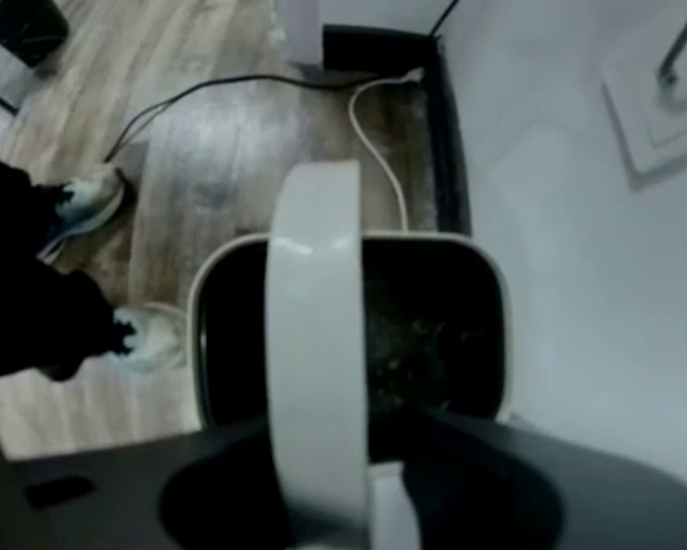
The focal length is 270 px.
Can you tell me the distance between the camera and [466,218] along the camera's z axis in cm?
35.2

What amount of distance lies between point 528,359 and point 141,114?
736 mm

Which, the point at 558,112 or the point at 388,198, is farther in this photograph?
the point at 388,198

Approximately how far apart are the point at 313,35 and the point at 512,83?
0.354 meters

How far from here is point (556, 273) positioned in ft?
0.632

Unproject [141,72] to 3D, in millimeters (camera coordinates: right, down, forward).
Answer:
(-448, -443, 449)

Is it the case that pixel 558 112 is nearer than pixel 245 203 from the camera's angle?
Yes

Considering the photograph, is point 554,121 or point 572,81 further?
point 554,121

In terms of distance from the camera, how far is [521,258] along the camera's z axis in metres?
0.242

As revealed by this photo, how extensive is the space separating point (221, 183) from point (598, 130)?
1.570 ft

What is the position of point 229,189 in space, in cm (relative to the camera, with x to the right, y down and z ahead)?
(-18.7, -14.0, 42.3)

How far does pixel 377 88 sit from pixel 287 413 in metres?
0.552

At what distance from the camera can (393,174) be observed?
0.434m

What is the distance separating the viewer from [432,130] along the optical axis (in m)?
0.434

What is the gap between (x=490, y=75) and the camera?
26.7 centimetres

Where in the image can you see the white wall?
[682,273]

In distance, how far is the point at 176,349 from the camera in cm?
37.2

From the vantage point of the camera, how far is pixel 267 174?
42.7 cm
